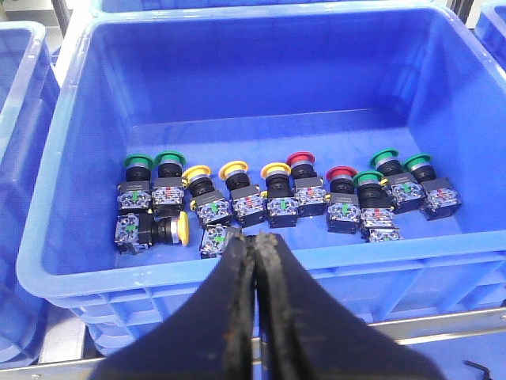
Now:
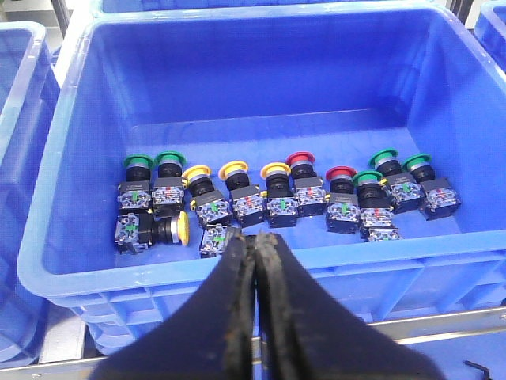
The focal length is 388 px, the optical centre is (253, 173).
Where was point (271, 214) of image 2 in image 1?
[271, 214]
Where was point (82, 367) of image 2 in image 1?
[82, 368]
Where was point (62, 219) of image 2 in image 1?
[61, 219]
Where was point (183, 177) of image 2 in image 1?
[183, 177]
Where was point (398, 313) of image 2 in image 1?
[398, 314]
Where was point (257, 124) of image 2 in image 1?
[257, 124]
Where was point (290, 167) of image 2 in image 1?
[290, 167]
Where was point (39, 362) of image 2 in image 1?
[39, 362]
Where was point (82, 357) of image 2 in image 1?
[82, 357]
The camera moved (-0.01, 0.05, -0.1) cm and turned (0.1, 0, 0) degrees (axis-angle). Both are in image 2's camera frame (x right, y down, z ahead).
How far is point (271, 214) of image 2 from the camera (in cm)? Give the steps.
Same point in image 1: (271, 214)
Lens distortion: small
Corrected for the turn = (271, 214) rotated by (-0.1, 0, 0) degrees = (271, 215)
Parallax in y = 215 - 214 = 1 px, too small to triangulate
Estimated depth ~ 44.2 cm
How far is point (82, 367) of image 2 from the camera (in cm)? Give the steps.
Same point in image 1: (82, 368)
Lens distortion: small
Corrected for the turn = (82, 368) rotated by (-0.1, 0, 0) degrees = (82, 369)
Parallax in y = 369 - 367 = 2 px, too small to triangulate
Estimated depth ~ 35.7 cm
